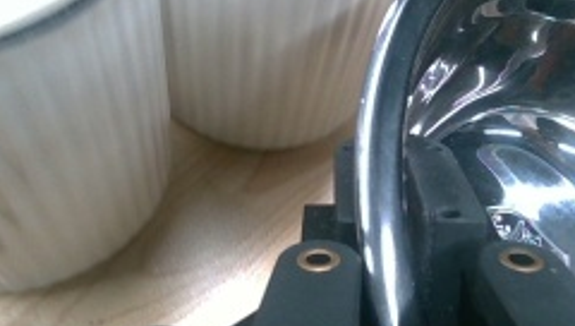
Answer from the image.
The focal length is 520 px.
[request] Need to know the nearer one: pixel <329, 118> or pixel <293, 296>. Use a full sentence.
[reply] Looking at pixel <329, 118> and pixel <293, 296>, what sits nearer the lens is pixel <293, 296>.
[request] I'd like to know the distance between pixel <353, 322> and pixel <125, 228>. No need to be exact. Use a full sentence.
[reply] The straight-line distance between pixel <353, 322> and pixel <125, 228> is 11 centimeters.
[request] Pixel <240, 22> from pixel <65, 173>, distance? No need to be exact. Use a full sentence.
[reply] The distance from pixel <240, 22> to pixel <65, 173> is 6 centimeters.
